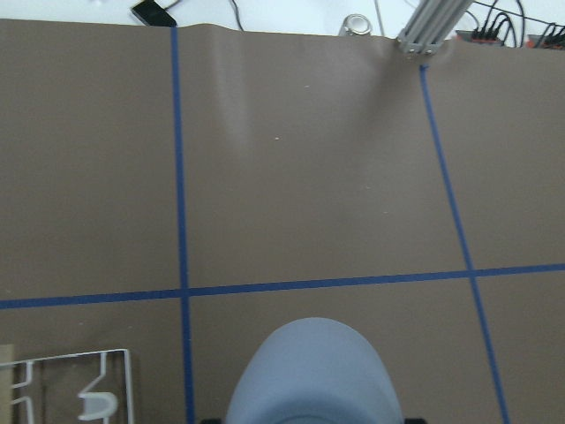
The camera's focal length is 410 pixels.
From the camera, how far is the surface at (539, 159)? The distance between the lens and the surface at (539, 159) is 664 millimetres.
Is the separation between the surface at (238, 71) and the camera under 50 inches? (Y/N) Y
